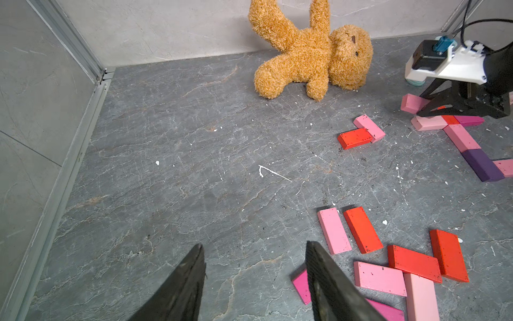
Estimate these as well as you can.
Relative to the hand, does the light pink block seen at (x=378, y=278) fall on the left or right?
Right.
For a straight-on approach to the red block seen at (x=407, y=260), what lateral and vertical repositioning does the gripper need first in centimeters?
20.9 cm to the right, 14.7 cm down.
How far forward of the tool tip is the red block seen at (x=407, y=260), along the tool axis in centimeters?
Approximately 9.7 cm.
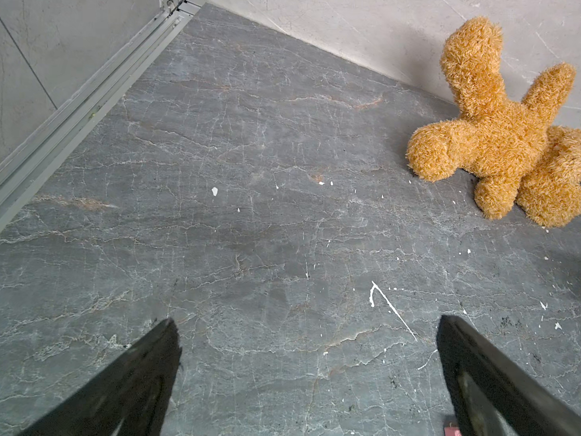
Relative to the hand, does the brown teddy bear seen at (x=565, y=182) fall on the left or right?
Right.
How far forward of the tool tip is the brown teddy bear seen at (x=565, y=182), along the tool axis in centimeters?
Approximately 25.8 cm.
